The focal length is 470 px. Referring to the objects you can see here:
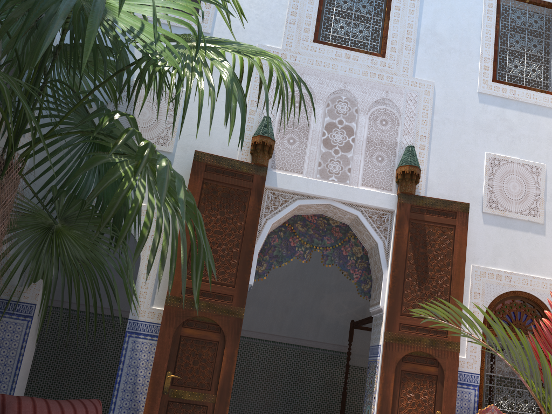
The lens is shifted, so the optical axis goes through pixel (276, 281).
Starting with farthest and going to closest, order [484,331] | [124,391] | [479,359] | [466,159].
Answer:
[466,159] > [479,359] > [124,391] > [484,331]

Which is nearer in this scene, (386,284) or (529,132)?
(386,284)

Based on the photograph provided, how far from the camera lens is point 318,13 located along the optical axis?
13.5 feet

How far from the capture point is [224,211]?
357cm

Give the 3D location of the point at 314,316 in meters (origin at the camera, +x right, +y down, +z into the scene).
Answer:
(0.53, 0.47, 6.44)

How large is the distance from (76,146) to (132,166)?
36.5 inches

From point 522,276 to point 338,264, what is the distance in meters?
1.50

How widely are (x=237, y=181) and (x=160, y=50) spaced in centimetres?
150

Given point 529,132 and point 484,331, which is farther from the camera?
point 529,132

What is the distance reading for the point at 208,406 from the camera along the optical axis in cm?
332

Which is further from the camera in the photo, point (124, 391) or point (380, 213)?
point (380, 213)

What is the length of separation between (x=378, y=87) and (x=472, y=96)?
86 cm

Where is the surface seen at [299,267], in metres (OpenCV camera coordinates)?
(0.33, -0.20, 6.54)

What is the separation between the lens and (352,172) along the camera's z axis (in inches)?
152

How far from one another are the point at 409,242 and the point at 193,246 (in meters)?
1.87

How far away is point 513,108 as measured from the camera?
4179 millimetres

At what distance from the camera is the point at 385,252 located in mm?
3786

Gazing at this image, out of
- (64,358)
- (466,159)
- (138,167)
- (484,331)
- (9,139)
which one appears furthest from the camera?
(64,358)

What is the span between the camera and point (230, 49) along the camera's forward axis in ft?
7.97

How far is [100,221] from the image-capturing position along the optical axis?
9.50ft

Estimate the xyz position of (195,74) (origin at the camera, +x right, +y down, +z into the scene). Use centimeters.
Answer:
(-39, -100, 227)

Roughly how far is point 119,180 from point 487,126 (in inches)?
123

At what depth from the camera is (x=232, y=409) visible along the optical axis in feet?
19.9
